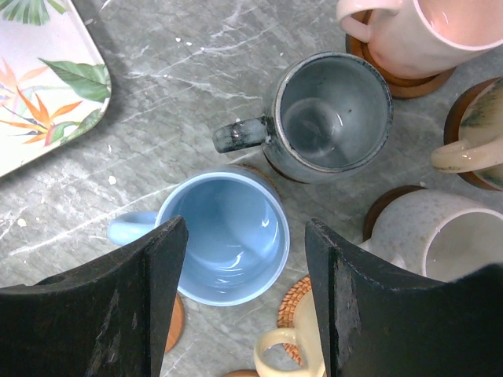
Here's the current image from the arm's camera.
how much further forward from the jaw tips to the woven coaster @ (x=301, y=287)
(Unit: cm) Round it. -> 3
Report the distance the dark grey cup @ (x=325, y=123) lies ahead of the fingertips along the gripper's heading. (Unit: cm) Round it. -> 14
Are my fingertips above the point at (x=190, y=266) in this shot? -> yes
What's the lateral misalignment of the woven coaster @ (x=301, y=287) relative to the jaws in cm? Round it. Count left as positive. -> -5
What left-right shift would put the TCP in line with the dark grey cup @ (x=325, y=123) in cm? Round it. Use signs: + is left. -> -7
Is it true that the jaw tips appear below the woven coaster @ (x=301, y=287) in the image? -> no
